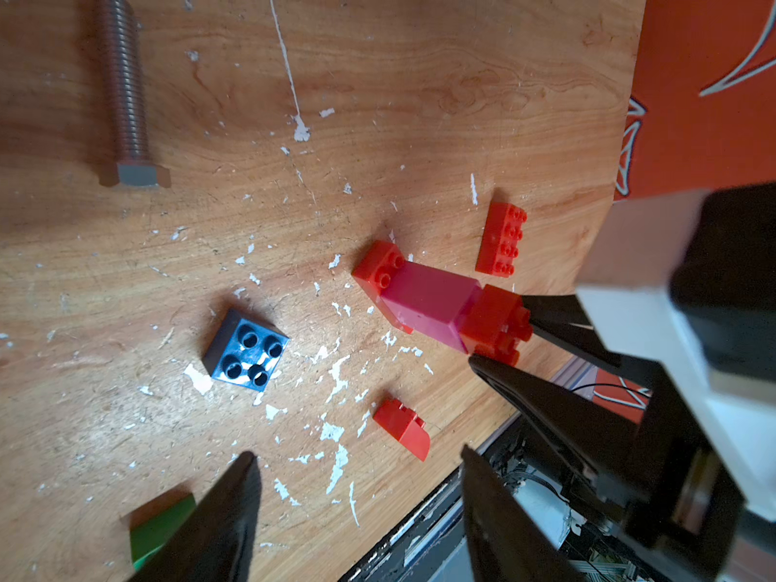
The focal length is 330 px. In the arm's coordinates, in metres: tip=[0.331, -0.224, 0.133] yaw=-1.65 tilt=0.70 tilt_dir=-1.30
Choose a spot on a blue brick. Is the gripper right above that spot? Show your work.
Blue brick: at (244, 350)
Going straight down, the gripper lands at: (238, 350)
Gap right in the picture ≈ 0.003 m
Gap up in the picture ≈ -0.002 m
Picture right, in the arm's axes = (cos(yaw), sin(yaw)) = (cos(-1.65), sin(-1.65)) = (-0.079, -0.997)
Picture up, in the arm's axes = (-sin(yaw), cos(yaw)) = (0.997, -0.079)
Move = gap right · picture right + gap up · picture up = 0.003 · (-0.079, -0.997) + (-0.002) · (0.997, -0.079) = (-0.002, -0.003) m
Goal = tip + move = (0.331, -0.224) + (-0.002, -0.003) = (0.329, -0.227) m
Distance to move = √((-0.002)² + (-0.003)²) = 0.004 m
Lined up (within 0.02 m)? 0.004 < 0.02, so yes
